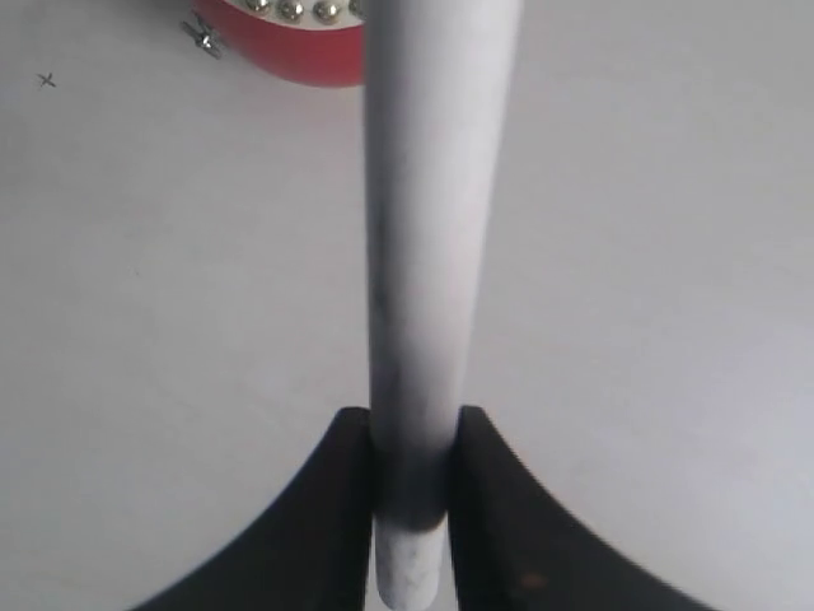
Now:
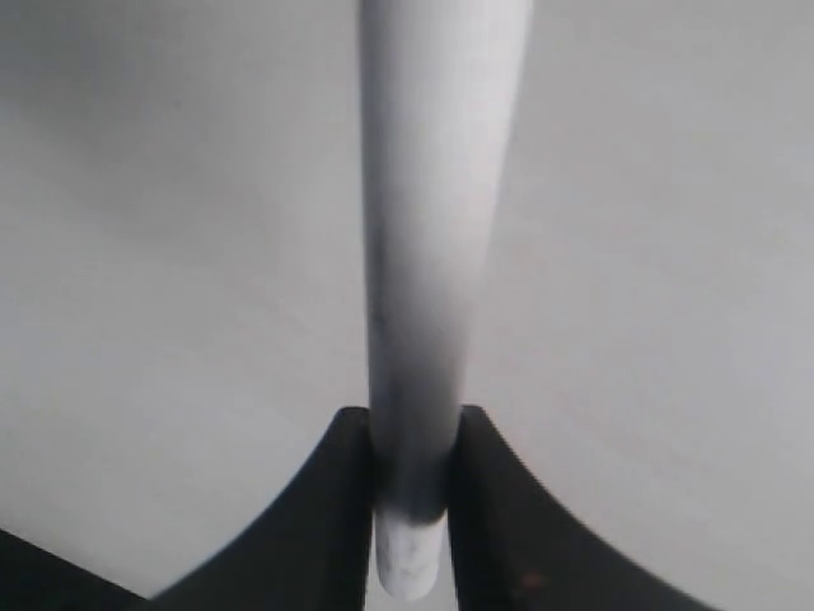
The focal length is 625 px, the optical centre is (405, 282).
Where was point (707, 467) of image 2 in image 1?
hidden
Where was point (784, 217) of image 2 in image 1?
[483, 325]
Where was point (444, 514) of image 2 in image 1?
moved
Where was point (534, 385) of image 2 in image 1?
hidden
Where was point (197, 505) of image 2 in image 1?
[113, 592]
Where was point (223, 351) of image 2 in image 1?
[154, 445]
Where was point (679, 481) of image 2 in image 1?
hidden
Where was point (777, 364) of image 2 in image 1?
[500, 412]
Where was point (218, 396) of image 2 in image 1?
[145, 484]
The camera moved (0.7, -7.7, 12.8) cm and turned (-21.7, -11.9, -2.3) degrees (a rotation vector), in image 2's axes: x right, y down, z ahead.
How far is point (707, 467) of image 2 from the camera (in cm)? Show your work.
Same point in image 1: hidden, so can't triangulate
Depth by eye ≈ 21.0 cm
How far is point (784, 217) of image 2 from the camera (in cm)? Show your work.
Same point in image 1: (483, 325)
Lens distortion: small
Corrected for the turn = (483, 325) rotated by (21.7, 11.9, 2.3) degrees = (632, 83)
Shift in x = 632 - 784 = -152 px
Pixels from centre = 632 - 405 = 227 px
Depth = (focal length * move right - pixels from centre * move ahead) / shift = (625 * 0.7 - 227 * 12.8) / (-152) = (437.5 - 2905.6) / (-152) = -2468.1 / (-152) = 16.2 cm
